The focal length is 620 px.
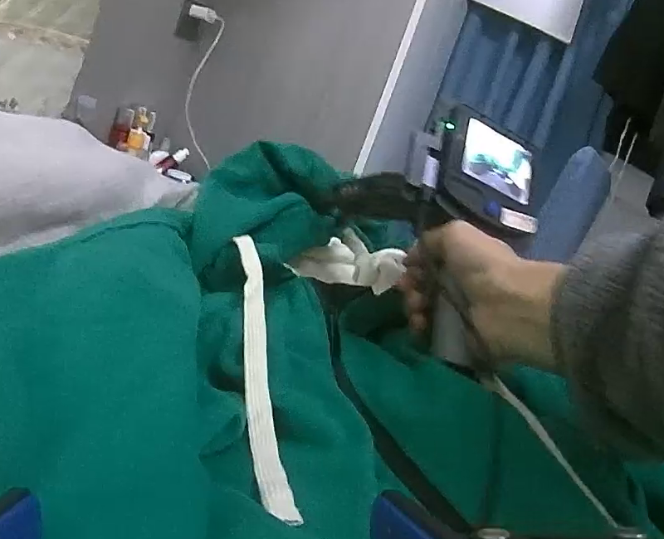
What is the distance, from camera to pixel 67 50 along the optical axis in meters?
0.891

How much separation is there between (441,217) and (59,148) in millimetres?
300

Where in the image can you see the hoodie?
[76, 366]

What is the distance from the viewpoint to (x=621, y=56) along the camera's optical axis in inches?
63.71

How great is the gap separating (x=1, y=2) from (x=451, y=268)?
705 mm

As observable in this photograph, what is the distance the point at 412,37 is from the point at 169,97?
0.551 meters

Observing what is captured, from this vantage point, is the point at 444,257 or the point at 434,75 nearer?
the point at 444,257

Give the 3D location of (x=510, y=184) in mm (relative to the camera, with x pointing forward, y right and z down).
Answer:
(406, 121, -59)

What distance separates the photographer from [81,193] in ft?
1.455

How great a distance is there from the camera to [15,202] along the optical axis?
369 mm

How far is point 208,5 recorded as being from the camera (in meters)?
1.326

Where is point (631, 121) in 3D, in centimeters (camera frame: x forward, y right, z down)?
(167.4, 89.9, -45.8)

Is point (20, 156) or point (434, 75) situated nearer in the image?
point (20, 156)

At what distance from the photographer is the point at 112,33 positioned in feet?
3.432

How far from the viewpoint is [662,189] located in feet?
4.041

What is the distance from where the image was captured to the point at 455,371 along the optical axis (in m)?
0.393

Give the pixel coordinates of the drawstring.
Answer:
(263, 366)

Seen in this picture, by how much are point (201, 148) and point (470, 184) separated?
1083mm
